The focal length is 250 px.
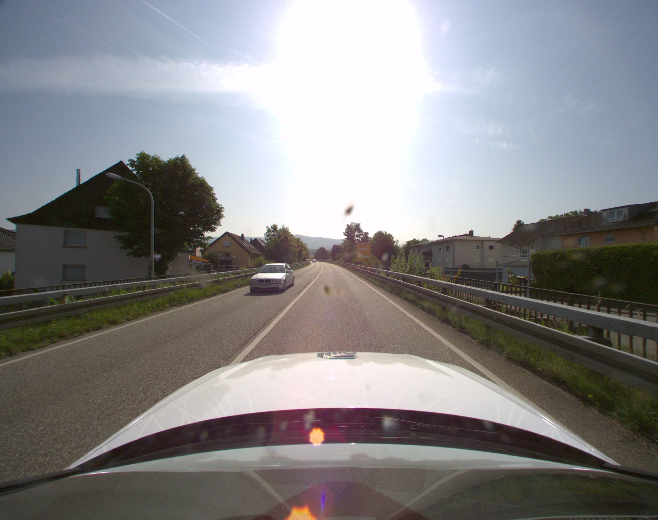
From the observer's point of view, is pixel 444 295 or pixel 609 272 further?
pixel 609 272

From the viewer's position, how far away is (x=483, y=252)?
5157cm

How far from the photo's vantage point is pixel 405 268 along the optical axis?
12.2 metres

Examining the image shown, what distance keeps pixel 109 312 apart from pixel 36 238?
23.2 meters

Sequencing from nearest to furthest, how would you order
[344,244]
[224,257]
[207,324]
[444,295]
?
[207,324] → [444,295] → [224,257] → [344,244]

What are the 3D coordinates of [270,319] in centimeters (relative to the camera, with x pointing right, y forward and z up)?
(-163, 640, -155)

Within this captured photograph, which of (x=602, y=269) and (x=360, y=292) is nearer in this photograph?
(x=360, y=292)

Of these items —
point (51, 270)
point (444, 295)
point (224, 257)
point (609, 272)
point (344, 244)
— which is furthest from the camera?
point (344, 244)

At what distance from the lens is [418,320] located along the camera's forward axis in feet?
19.9

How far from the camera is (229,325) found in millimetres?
5999

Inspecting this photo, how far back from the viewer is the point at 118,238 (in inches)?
928

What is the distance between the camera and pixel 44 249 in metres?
20.3

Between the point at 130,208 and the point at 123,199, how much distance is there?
5.55ft

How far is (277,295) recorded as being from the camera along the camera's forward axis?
1104 cm

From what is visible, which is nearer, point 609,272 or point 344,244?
point 609,272

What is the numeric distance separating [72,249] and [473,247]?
6019cm

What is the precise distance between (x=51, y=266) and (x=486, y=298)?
1220 inches

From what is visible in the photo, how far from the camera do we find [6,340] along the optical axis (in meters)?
4.23

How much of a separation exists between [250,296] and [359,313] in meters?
5.70

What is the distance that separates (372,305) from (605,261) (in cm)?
1534

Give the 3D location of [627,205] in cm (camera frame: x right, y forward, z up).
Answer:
(3070, 2568, 552)

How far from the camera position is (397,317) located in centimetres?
638

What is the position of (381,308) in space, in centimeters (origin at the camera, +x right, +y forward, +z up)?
(152, 777, -156)
